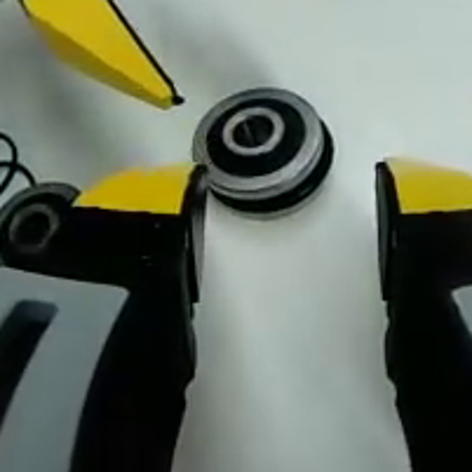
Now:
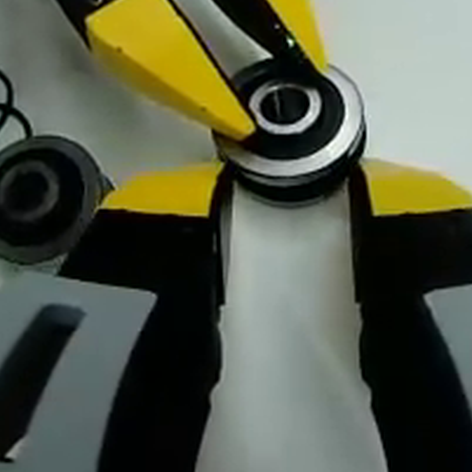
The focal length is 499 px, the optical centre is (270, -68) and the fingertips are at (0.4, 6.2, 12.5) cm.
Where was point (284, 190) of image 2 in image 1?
[252, 203]
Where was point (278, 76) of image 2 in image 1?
[248, 106]
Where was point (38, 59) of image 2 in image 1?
[30, 113]
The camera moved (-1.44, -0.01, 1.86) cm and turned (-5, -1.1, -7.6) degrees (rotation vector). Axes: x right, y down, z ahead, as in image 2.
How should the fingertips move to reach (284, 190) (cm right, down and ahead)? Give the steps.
In image 1: (252, 203)
Lens distortion: too large to triangulate
Depth ≈ 11.4 cm
Right of the camera ≈ 0.3 cm
Down from the camera ≈ 6.5 cm
From the fingertips = (right, down, depth) - fingertips = (0.3, 6.5, 11.4) - (0.4, 6.2, 12.5) = (-0.1, 0.3, -1.1) cm
Would the fingertips close on that exact spot? yes
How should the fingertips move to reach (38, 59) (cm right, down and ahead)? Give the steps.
In image 1: (30, 113)
Lens distortion: too large to triangulate
Depth ≈ 17.2 cm
Right of the camera ≈ -8.9 cm
Down from the camera ≈ 4.9 cm
From the fingertips = (right, down, depth) - fingertips = (-8.9, 4.9, 17.2) - (0.4, 6.2, 12.5) = (-9.3, -1.3, 4.7) cm
Would the fingertips close on that exact spot? no
